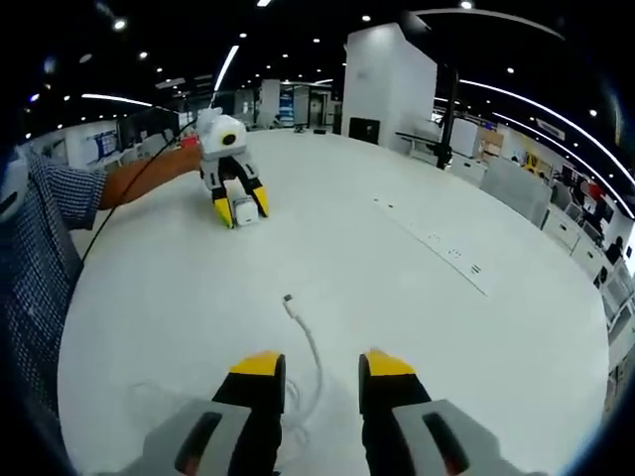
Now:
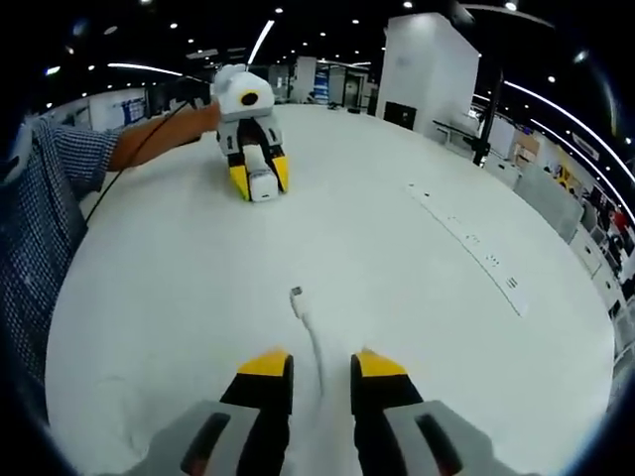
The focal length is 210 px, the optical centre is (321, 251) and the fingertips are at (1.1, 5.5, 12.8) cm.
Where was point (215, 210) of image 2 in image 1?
[203, 237]
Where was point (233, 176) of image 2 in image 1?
[218, 207]
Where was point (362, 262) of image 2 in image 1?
[340, 269]
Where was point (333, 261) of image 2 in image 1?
[315, 271]
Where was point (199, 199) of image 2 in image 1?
[187, 229]
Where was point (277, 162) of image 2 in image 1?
[257, 191]
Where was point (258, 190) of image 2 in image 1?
[241, 216]
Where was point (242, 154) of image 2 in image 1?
[224, 188]
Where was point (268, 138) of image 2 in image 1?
[246, 172]
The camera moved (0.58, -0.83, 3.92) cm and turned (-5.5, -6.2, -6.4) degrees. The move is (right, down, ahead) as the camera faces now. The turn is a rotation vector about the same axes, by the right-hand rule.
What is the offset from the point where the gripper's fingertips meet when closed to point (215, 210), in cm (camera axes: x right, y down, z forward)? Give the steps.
Same point in image 1: (203, 237)
Lens distortion: too large to triangulate
Estimated depth ≈ 24.1 cm
Right of the camera ≈ -13.5 cm
Down from the camera ≈ -5.2 cm
Offset = (right, down, depth) − fingertips = (-13.5, -5.2, 24.1) − (1.1, 5.5, 12.8) = (-14.6, -10.7, 11.3) cm
Between the fingers? no
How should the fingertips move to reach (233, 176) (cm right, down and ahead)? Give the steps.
Same point in image 1: (218, 207)
Lens distortion: too large to triangulate
Estimated depth ≈ 24.1 cm
Right of the camera ≈ -11.3 cm
Down from the camera ≈ -9.7 cm
Offset = (right, down, depth) − fingertips = (-11.3, -9.7, 24.1) − (1.1, 5.5, 12.8) = (-12.4, -15.2, 11.3) cm
Between the fingers? no
